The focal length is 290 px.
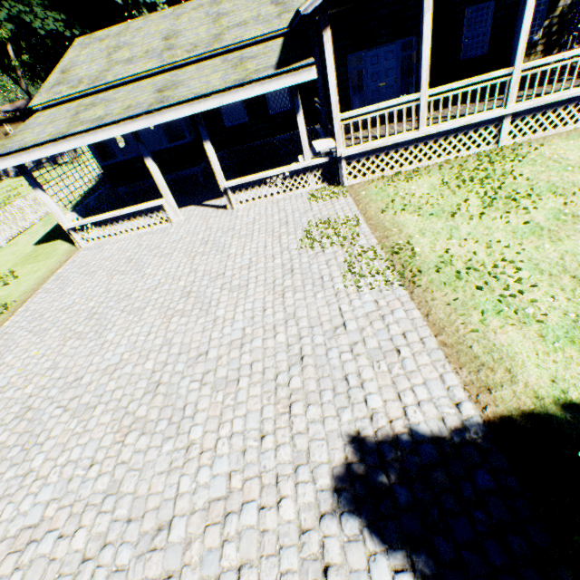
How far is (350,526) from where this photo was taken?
292 centimetres

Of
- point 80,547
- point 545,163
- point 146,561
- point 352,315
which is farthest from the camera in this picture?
point 545,163

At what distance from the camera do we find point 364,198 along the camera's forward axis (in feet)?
28.3

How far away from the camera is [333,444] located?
3557 mm

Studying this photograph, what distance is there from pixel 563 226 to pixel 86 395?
31.1 ft

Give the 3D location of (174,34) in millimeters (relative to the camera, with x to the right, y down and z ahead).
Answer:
(-4728, -10439, 11867)

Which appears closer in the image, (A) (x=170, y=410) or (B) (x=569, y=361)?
(B) (x=569, y=361)

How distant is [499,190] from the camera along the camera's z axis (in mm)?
7215

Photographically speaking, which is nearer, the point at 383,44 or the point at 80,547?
the point at 80,547

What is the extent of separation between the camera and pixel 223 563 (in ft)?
9.62

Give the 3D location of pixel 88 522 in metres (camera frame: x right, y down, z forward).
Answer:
(-2.45, 2.82, 3.52)

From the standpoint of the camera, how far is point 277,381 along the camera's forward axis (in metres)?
4.45

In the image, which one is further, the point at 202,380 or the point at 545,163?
the point at 545,163

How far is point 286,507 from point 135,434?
253 centimetres

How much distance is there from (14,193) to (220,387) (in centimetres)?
3348

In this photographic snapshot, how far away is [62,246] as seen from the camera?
11.7 meters

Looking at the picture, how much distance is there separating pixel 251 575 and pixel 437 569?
1.72 metres

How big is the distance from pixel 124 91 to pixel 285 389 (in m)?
11.9

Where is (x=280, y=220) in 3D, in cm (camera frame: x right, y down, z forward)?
(-29, -211, 881)

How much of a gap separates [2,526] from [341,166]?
413 inches

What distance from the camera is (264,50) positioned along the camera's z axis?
9.55m

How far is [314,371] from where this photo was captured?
14.5ft

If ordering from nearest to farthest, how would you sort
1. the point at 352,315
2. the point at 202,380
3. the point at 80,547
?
the point at 80,547 < the point at 202,380 < the point at 352,315
